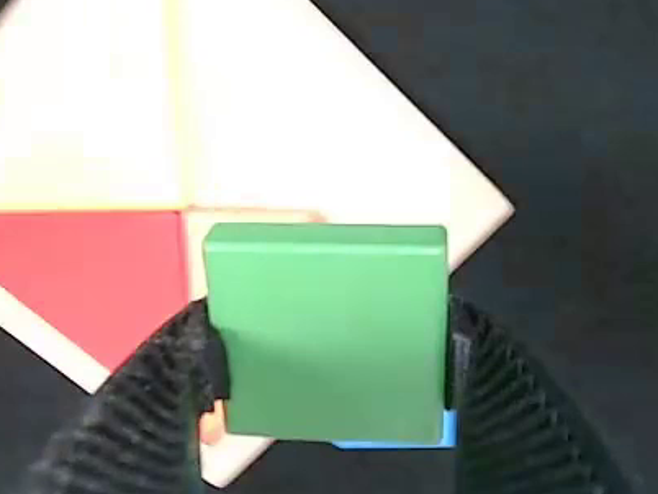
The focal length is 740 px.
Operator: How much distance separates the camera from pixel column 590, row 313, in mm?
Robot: 215 mm
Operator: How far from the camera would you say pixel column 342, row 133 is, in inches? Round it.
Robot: 8 in
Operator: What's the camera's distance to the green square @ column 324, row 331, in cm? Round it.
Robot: 12 cm
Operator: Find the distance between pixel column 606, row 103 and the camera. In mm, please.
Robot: 194 mm
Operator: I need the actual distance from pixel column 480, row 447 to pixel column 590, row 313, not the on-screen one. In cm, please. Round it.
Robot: 13 cm
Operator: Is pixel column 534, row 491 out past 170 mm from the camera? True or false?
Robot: false
